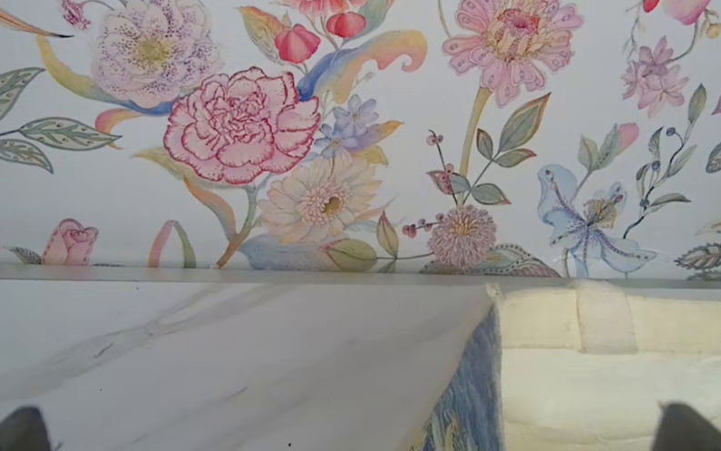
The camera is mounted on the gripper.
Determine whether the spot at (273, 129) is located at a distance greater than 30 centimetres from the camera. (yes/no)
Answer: yes
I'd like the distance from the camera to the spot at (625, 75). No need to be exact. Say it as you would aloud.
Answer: sixty-eight centimetres
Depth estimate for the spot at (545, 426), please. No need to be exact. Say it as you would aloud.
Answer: thirty-six centimetres
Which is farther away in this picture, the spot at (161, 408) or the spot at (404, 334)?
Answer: the spot at (404, 334)
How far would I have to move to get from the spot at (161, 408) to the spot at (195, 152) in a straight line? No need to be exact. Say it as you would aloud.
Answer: twenty-two centimetres
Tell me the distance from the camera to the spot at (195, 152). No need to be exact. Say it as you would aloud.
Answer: sixty-two centimetres
